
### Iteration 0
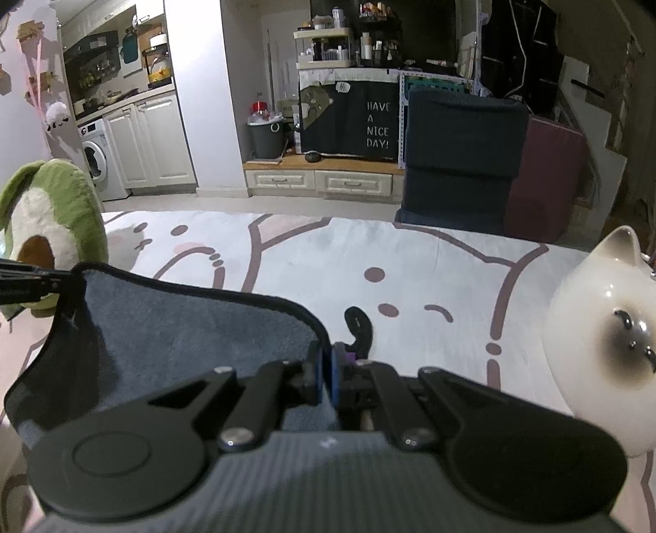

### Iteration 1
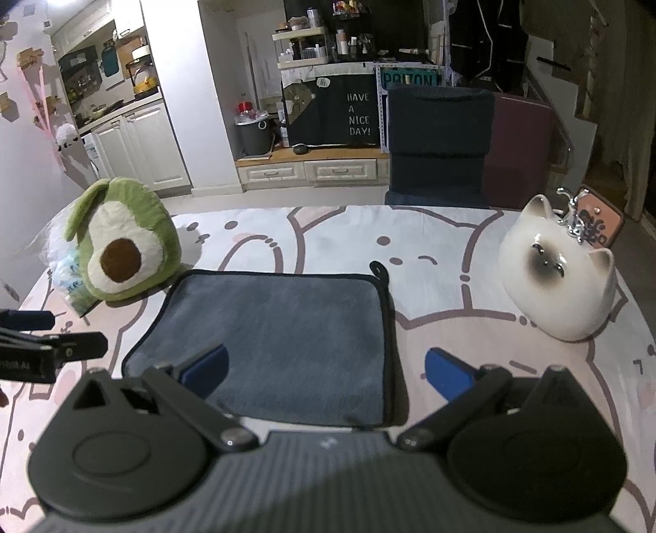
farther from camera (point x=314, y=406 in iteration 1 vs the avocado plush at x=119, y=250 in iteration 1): The avocado plush at x=119, y=250 in iteration 1
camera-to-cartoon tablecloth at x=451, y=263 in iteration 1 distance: 38.7 cm
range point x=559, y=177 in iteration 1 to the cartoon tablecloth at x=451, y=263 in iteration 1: 209.6 cm
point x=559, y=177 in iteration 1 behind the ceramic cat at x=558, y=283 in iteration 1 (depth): 139.5 cm
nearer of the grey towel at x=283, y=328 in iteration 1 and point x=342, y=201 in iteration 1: The grey towel at x=283, y=328 in iteration 1
